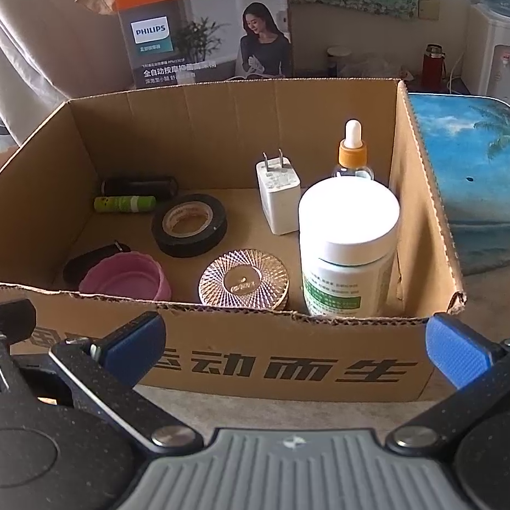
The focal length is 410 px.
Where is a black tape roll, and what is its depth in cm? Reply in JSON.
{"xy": [180, 240], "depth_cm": 33.1}
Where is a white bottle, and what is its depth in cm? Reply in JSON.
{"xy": [348, 218], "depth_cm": 20.2}
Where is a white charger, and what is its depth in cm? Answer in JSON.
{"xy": [278, 178], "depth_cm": 32.9}
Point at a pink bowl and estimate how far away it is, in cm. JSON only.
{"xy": [131, 274], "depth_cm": 30.7}
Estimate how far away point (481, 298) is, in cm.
29.0
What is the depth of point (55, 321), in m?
0.186
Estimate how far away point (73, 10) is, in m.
1.128
